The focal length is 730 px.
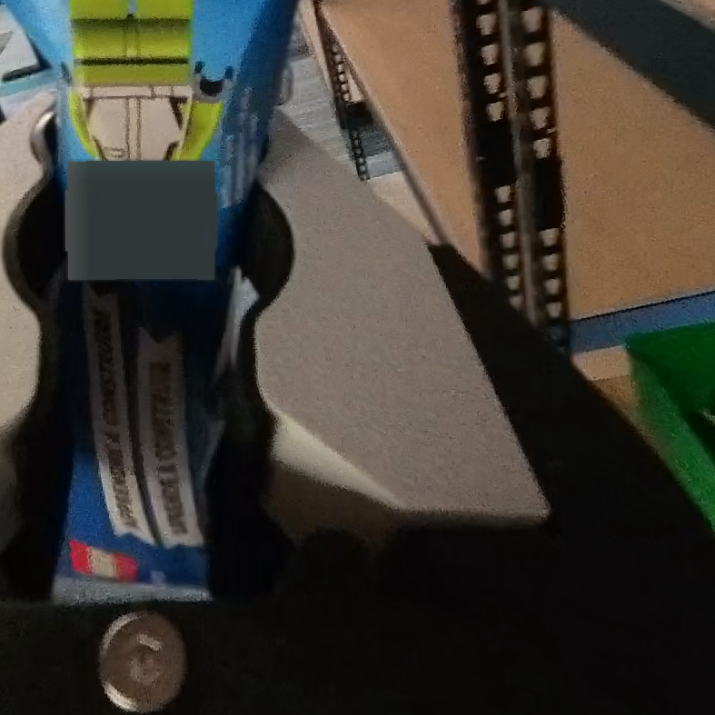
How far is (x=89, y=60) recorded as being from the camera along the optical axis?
0.086 metres

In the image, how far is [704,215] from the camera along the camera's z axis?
102.3 centimetres

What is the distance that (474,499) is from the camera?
0.075 meters

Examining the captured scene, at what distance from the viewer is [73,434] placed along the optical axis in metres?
0.136

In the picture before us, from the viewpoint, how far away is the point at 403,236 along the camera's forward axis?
0.099 metres
